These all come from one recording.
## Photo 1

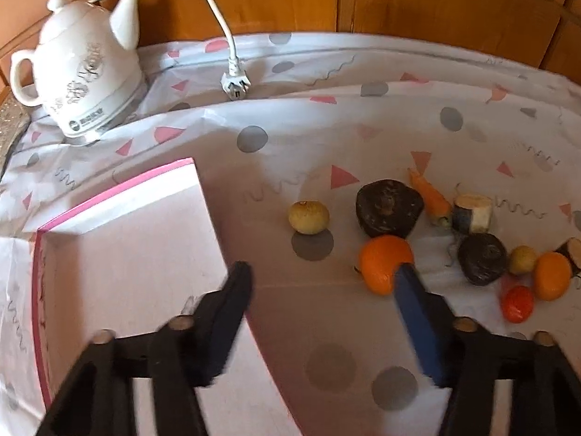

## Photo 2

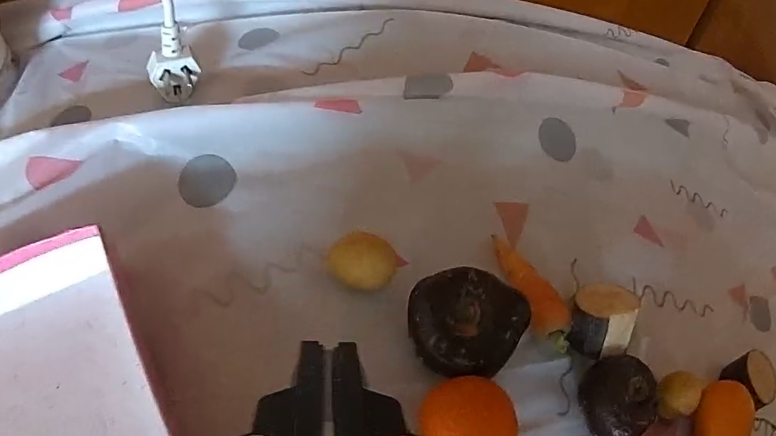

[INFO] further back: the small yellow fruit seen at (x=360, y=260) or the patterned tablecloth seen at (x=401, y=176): the patterned tablecloth
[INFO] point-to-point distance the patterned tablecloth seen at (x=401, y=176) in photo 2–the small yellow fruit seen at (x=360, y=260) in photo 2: 0.07 meters
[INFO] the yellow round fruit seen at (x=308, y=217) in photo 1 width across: 0.03 meters
